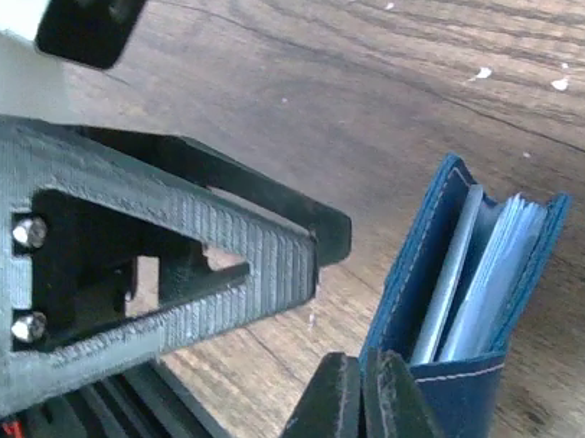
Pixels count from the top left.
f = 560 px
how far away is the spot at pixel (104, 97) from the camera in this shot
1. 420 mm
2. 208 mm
1
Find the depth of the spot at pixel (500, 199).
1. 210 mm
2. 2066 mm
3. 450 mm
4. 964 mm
1
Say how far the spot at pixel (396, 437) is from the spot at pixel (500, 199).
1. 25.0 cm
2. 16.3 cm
2
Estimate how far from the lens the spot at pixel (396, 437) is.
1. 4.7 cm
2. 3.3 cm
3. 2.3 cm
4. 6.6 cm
4
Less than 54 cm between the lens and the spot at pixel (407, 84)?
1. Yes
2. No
1
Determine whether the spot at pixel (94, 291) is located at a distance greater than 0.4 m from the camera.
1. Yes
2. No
2
